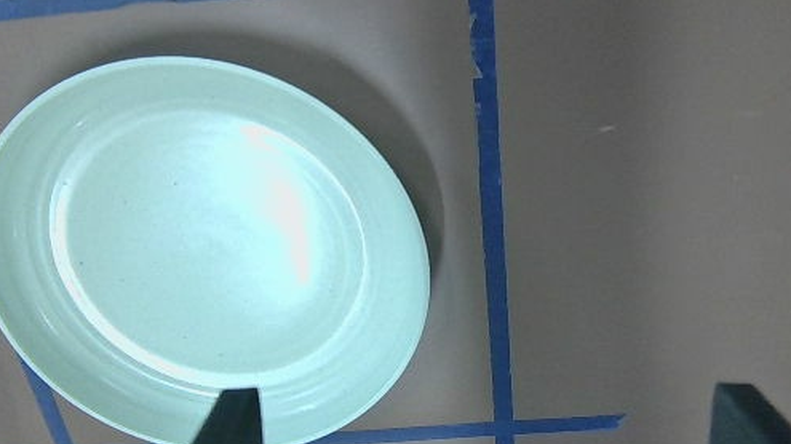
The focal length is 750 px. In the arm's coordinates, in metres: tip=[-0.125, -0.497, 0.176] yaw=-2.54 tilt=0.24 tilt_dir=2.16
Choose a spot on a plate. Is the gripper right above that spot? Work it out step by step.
Plate: pixel (189, 232)
Going straight down, the gripper lands at: (466, 133)
Error right in the image ≈ -0.125 m
Error up in the image ≈ -0.042 m
Image right, in the arm's axes = (cos(yaw), sin(yaw)) = (cos(-2.54), sin(-2.54)) = (-0.824, -0.566)
Image up, in the arm's axes = (-sin(yaw), cos(yaw)) = (0.566, -0.824)
Move = error right × image right + error up × image up = -0.125 × (-0.824, -0.566) + (-0.042) × (0.566, -0.824) = (0.079, 0.105) m
Target = tip + move = (-0.125, -0.497) + (0.079, 0.105) = (-0.046, -0.392) m
Distance to move = √(0.079² + 0.105²) = 0.131 m
Lined up (within 0.02 m)? 0.131 ≥ 0.02, so no
